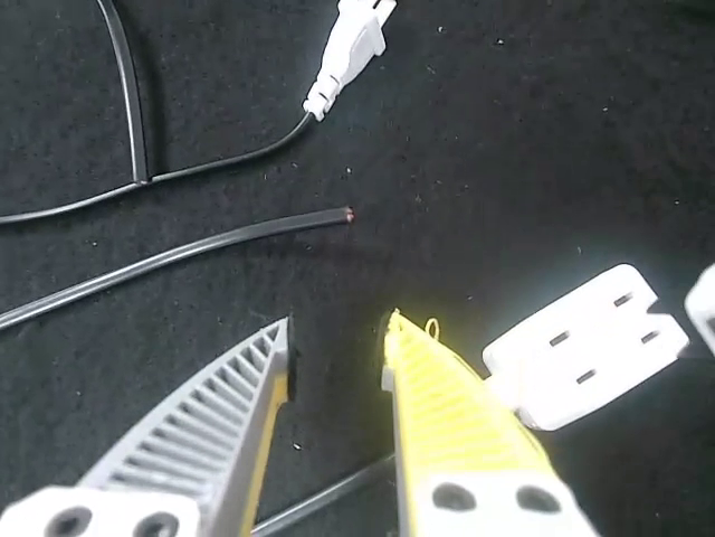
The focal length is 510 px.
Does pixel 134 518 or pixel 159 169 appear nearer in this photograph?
pixel 134 518

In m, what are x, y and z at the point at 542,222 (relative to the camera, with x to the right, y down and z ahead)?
(0.067, -0.013, 0.173)

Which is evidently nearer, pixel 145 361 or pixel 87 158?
pixel 145 361

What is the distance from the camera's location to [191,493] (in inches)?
2.91

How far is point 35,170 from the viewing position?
0.605 ft

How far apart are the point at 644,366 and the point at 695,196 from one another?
0.240ft

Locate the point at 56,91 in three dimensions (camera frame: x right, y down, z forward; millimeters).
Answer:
(-110, -65, 195)

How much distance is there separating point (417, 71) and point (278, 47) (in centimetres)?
5.5

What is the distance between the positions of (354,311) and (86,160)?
0.367ft

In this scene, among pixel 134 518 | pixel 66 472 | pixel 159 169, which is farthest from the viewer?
pixel 159 169

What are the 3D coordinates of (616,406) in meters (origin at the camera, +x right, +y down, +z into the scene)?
(0.082, 0.044, 0.153)

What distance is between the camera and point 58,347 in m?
0.164

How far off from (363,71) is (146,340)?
125 millimetres

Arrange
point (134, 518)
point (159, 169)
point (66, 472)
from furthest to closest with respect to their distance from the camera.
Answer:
point (159, 169), point (66, 472), point (134, 518)

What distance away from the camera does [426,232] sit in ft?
0.568

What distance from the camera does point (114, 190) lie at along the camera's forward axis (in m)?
0.179

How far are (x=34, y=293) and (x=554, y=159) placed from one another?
0.603 ft

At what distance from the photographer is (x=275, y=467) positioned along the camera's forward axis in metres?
0.152

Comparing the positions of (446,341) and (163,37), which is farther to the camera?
(163,37)

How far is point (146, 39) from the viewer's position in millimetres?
202

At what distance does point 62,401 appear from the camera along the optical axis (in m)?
0.158

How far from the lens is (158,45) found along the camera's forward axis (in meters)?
0.201

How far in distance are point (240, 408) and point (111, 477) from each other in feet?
0.077
